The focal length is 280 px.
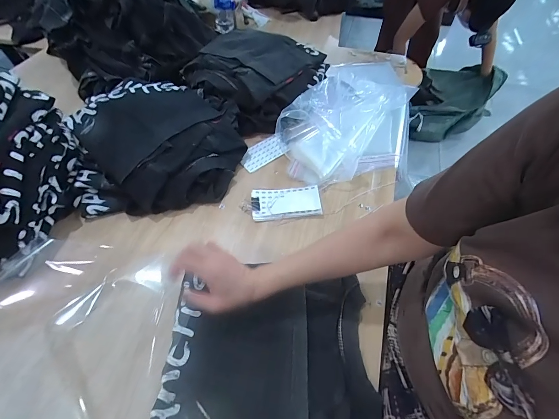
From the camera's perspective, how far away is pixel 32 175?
486 mm

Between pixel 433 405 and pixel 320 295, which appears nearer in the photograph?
pixel 433 405

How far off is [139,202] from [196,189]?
10.9 cm

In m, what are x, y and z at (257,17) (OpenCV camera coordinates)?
(-0.090, -0.800, 1.149)

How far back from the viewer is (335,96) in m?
0.69

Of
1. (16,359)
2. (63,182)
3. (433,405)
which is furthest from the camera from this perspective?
(63,182)

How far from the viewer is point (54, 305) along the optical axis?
472mm

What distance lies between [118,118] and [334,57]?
0.65 m

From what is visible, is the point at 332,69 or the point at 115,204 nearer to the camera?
the point at 115,204

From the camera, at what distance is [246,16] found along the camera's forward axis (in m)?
1.16

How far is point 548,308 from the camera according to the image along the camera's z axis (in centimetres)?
18.5

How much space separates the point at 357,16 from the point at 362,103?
225.1 cm

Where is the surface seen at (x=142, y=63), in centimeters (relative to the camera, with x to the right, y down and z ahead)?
(-36.5, -39.0, 74.5)

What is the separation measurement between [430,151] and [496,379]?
1.81 metres

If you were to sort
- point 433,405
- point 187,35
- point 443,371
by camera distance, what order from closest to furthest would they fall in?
point 443,371 < point 433,405 < point 187,35

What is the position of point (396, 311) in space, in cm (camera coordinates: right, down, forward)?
(19.1, 16.6, 45.8)

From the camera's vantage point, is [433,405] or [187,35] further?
[187,35]

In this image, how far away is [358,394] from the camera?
394 mm

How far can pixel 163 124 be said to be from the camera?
58.4 centimetres

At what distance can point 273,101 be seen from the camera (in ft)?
2.22

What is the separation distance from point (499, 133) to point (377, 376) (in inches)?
14.53

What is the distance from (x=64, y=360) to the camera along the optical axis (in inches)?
16.55
